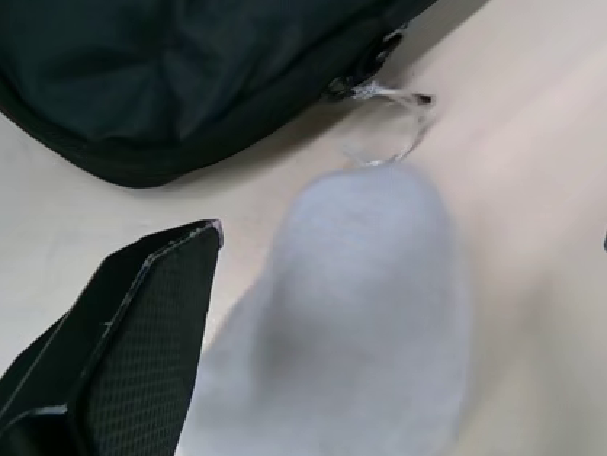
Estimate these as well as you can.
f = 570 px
Prompt: From this vantage point, how far off is pixel (113, 337)?
Response: approximately 6.6 centimetres

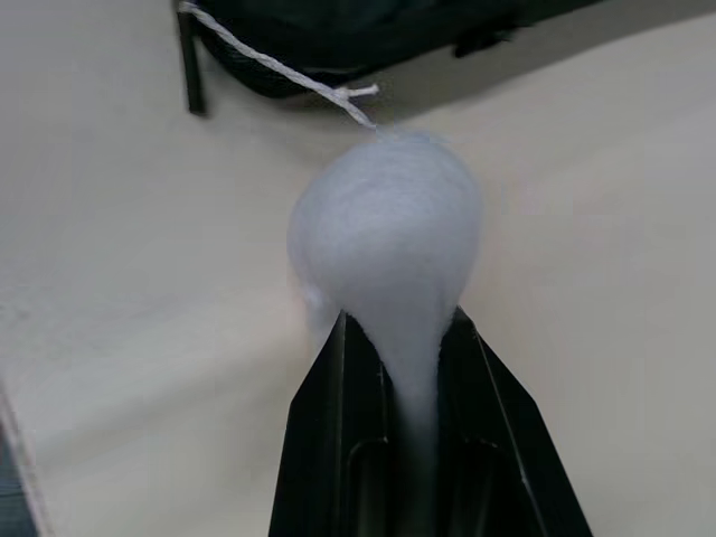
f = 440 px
Prompt: From this vantage point, how far off is pixel (413, 332)?
Response: approximately 7.1 centimetres

